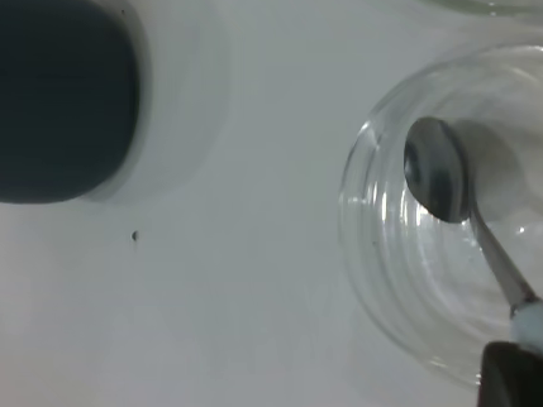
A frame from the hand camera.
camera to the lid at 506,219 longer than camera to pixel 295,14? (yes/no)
no
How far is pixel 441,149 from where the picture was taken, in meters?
0.21
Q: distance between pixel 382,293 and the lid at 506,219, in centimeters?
5
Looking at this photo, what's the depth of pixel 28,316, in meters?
0.40
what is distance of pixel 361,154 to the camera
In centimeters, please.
24
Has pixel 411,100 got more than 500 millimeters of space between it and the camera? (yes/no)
no
